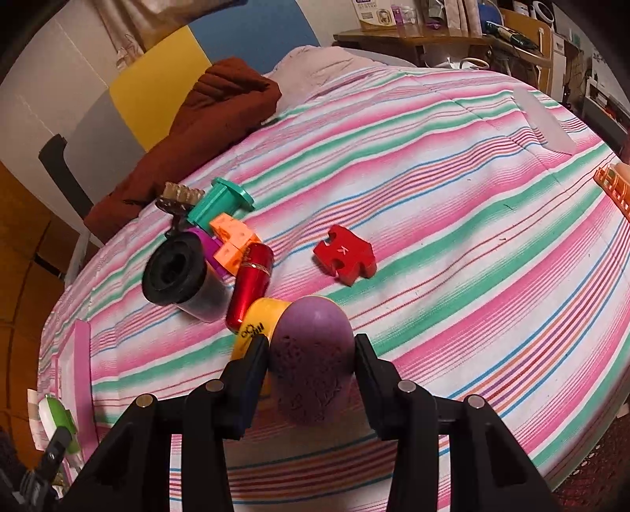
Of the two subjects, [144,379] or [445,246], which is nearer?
[445,246]

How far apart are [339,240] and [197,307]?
11.8 centimetres

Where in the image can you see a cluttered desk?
(433, 35)

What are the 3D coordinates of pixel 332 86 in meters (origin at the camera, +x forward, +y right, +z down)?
(0.347, 0.042, -0.350)

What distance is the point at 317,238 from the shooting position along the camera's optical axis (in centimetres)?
20.0

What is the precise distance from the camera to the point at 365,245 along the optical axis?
0.169m

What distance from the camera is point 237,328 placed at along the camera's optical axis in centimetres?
16.6

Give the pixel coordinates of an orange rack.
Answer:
(616,184)

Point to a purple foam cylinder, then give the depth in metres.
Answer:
[310, 358], 0.101 metres

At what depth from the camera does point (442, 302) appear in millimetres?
141

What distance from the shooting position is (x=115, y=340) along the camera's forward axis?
0.777 ft

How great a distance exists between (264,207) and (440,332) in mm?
200

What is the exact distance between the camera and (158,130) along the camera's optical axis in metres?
0.641

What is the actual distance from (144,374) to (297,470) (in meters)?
0.181

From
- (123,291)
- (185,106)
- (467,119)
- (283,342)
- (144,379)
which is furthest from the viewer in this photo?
(185,106)

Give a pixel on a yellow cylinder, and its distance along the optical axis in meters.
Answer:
(259, 319), 0.149 meters

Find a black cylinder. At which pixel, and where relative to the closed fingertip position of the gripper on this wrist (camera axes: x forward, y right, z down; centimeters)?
[177,275], offset (2.4, -9.5, -3.6)

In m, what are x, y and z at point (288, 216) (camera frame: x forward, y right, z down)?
(0.225, -0.021, -0.056)

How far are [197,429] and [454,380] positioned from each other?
136 millimetres

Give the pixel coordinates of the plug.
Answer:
[59,423]

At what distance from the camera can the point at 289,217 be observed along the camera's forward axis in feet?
0.736

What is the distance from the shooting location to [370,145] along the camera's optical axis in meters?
0.236

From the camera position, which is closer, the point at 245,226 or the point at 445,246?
the point at 445,246
